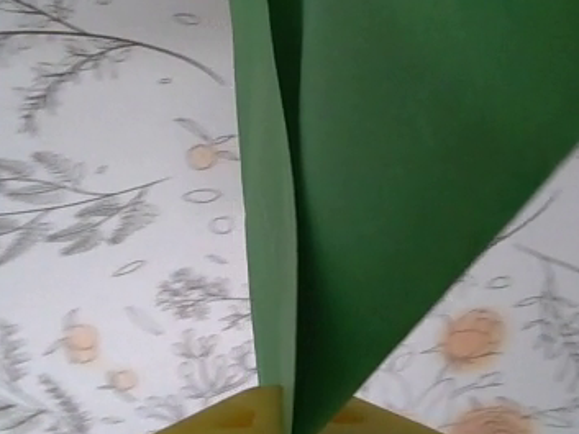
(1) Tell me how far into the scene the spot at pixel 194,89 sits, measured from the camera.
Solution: The distance between the lens and the spot at pixel 194,89 is 19.2 centimeters.
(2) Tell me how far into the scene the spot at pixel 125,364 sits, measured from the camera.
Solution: The distance between the lens and the spot at pixel 125,364 is 21.6 centimeters.
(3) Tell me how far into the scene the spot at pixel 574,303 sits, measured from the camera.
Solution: The distance between the lens and the spot at pixel 574,303 is 21.2 centimeters.
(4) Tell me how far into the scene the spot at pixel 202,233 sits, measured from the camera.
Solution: The distance between the lens and the spot at pixel 202,233 is 20.4 centimeters.
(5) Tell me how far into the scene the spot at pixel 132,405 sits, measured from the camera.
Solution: The distance between the lens and the spot at pixel 132,405 is 22.1 centimeters.
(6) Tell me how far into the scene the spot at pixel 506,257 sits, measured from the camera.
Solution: The distance between the lens and the spot at pixel 506,257 is 20.8 centimeters.
